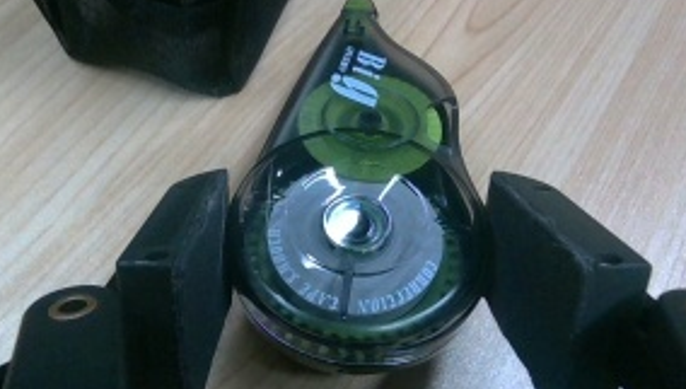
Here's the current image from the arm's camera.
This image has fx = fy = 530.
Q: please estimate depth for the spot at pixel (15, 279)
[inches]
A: 4.5
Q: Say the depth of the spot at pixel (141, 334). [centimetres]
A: 6.8
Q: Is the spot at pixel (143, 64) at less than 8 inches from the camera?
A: yes
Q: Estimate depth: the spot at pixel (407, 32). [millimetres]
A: 167
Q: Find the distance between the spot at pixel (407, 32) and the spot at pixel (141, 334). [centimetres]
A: 13.0
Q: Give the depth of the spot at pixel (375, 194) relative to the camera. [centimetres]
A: 9.1
